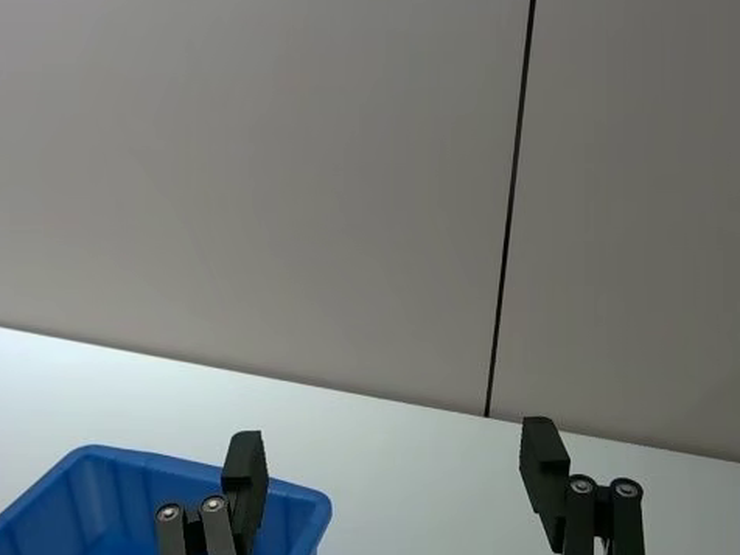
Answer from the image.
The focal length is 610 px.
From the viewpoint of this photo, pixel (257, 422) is 55.5 centimetres away.
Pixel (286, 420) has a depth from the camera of 55.9 centimetres.
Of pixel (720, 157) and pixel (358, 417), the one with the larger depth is pixel (358, 417).
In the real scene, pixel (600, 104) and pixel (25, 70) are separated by 52.4 centimetres, point to point.
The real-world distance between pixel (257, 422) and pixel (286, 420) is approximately 2.7 centimetres.
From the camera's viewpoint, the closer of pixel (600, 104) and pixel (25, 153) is pixel (600, 104).
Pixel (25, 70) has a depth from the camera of 58.9 centimetres.
